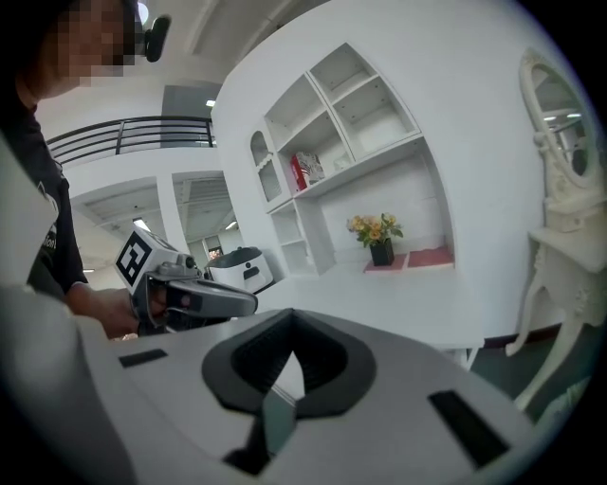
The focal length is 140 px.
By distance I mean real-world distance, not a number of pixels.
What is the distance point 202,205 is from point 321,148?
3.357 metres

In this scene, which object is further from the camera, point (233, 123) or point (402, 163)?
point (233, 123)

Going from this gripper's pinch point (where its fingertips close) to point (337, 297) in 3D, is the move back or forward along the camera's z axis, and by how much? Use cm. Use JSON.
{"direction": "forward", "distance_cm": 45.9}

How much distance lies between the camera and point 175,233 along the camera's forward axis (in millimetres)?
1425

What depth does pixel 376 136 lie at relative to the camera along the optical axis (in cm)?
62.2

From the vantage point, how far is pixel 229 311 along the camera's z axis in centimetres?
14.3

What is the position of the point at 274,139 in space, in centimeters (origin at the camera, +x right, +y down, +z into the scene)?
(-15.6, -66.6, 81.1)

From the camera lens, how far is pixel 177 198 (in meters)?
2.315

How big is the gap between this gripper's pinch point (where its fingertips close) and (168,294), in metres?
0.135

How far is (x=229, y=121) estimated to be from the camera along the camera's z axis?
148.3 centimetres

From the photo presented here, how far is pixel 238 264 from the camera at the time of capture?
3.897 feet

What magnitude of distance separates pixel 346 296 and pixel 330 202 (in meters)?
0.635

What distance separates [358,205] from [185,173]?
2231 mm

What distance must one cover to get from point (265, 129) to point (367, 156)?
0.713 meters

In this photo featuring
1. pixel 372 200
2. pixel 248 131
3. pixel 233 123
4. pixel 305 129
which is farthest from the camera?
pixel 233 123

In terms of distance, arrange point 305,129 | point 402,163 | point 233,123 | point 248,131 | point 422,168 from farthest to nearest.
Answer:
point 233,123
point 248,131
point 305,129
point 402,163
point 422,168

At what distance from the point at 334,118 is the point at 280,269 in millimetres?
1379

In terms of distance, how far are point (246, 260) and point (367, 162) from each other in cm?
115.6

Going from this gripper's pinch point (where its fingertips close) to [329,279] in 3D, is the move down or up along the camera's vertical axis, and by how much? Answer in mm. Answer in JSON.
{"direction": "down", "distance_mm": 157}

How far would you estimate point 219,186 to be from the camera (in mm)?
2569

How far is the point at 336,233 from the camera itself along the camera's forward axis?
98.2cm

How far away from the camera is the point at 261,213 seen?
1490 mm

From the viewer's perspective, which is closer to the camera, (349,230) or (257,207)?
(349,230)

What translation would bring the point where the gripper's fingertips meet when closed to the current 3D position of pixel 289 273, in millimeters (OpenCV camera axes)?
(-60, 184, 960)

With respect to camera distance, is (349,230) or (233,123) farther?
(233,123)

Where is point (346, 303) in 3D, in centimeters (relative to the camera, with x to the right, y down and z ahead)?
(18.2, 23.4, 50.5)

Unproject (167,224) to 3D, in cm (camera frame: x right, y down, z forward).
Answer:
(-158.0, -21.8, 136.9)
